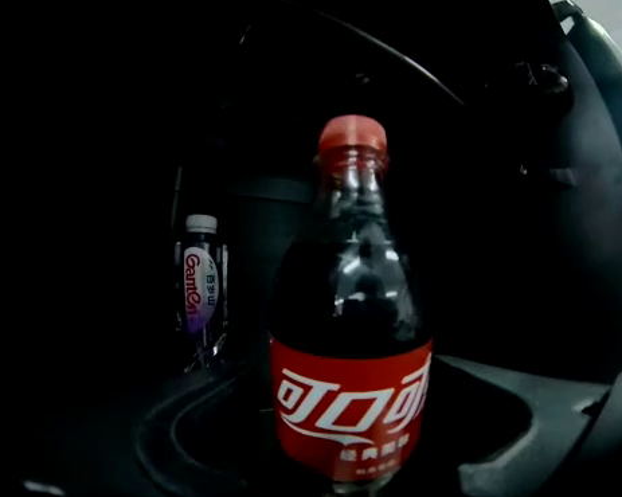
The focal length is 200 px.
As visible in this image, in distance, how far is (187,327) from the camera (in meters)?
0.185

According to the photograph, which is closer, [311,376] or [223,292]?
[311,376]

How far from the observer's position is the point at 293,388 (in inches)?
2.19

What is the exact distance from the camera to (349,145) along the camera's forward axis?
0.071 metres

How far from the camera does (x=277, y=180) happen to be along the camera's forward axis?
11.03 inches

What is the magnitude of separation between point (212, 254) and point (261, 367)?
0.154 metres

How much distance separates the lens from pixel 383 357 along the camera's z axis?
0.049 meters

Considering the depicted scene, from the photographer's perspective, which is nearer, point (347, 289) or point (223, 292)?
point (347, 289)

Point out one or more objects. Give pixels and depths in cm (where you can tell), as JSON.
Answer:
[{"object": "small water bottle", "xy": [199, 288]}, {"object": "soda bottle", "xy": [348, 395], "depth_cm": 4.8}]

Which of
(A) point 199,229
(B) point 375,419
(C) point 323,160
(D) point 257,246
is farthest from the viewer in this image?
(D) point 257,246

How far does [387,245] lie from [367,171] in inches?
1.22

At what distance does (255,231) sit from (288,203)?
5.9 cm

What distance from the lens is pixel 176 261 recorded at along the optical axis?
7.54 inches

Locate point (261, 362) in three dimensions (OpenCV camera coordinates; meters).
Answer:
(-0.068, 0.144, 0.239)

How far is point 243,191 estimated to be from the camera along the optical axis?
0.263m

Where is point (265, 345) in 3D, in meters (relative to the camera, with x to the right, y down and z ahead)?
(-0.062, 0.124, 0.246)

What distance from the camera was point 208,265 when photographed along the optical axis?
0.637ft

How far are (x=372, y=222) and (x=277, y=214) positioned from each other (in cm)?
22.3
